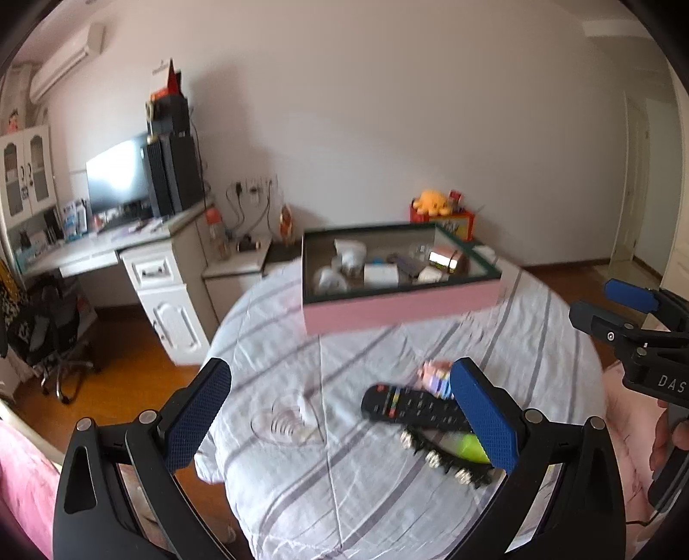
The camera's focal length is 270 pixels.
The camera sees point [326, 455] at a depth of 18.7 cm.
The straight-line distance between point [307, 455] and point [176, 327] is 111.9 cm.
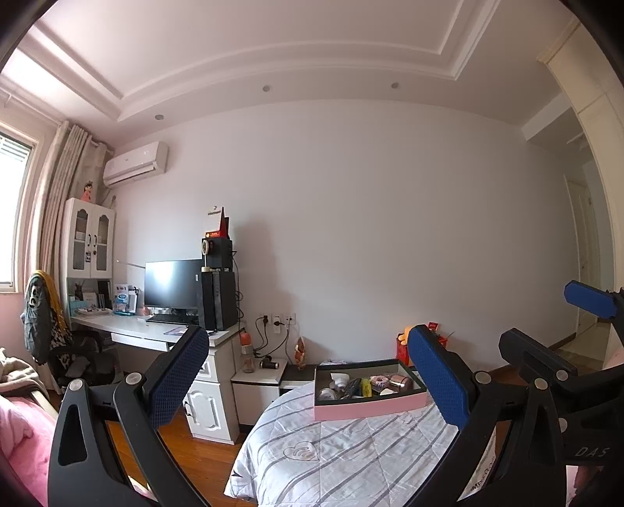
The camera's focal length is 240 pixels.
The camera sees point [140, 123] at a depth of 167.2 cm.
The straight-line distance between point [165, 293] and point [140, 123] is 169.0 cm.
